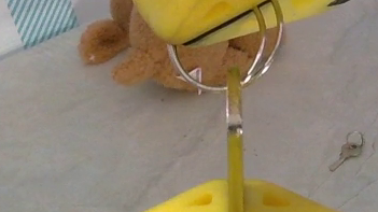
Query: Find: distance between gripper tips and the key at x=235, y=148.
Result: approximately 2.4cm
